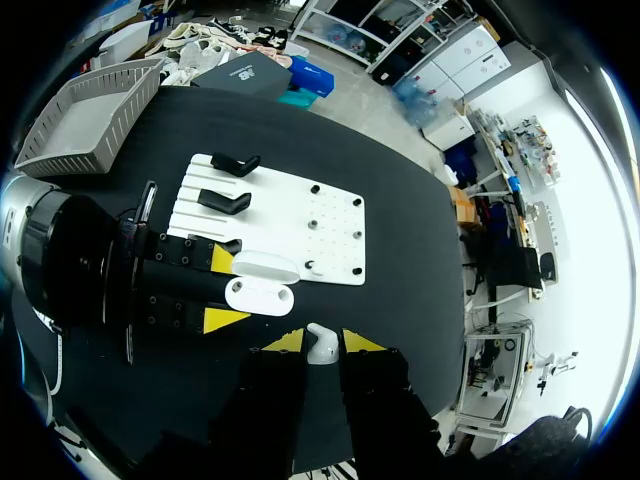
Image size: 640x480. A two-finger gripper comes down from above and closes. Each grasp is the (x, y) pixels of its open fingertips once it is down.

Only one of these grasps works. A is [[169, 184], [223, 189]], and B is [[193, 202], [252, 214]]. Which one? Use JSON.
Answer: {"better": "B", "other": "slips"}

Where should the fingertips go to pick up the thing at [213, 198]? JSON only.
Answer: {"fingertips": [[219, 221], [226, 193]]}

